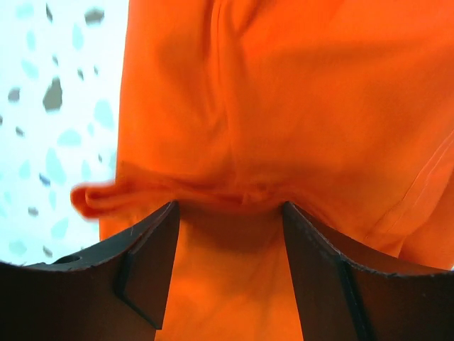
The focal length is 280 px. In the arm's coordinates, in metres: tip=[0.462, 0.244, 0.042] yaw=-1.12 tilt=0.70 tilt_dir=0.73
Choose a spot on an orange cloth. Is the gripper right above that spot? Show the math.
Orange cloth: at (260, 103)
Where the gripper would land: (234, 203)
Error right in the image ≈ 0.014 m
Error up in the image ≈ 0.054 m
Image right, in the arm's axes = (cos(yaw), sin(yaw)) = (cos(-1.12), sin(-1.12)) = (0.436, -0.900)
Image up, in the arm's axes = (-sin(yaw), cos(yaw)) = (0.900, 0.436)
Move = error right × image right + error up × image up = 0.014 × (0.436, -0.900) + 0.054 × (0.900, 0.436) = (0.055, 0.011) m
Target = tip + move = (0.462, 0.244) + (0.055, 0.011) = (0.517, 0.255) m
Distance to move = √(0.055² + 0.011²) = 0.056 m
Lined up (within 0.02 m)? 0.056 ≥ 0.02, so no
